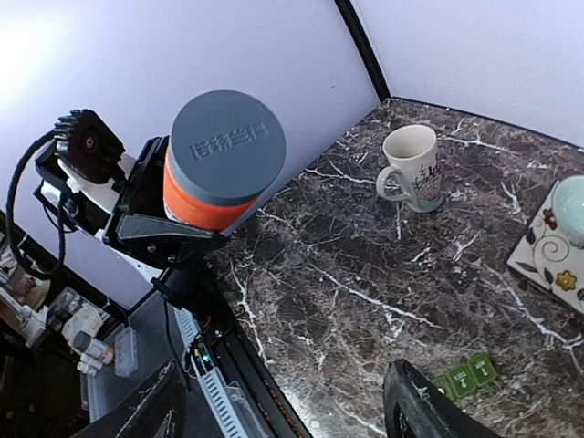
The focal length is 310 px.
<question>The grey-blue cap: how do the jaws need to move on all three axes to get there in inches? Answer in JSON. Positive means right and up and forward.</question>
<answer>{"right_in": -0.9, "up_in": 2.4, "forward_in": 2.6}</answer>
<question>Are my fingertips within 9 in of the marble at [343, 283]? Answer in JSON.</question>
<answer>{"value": false}</answer>
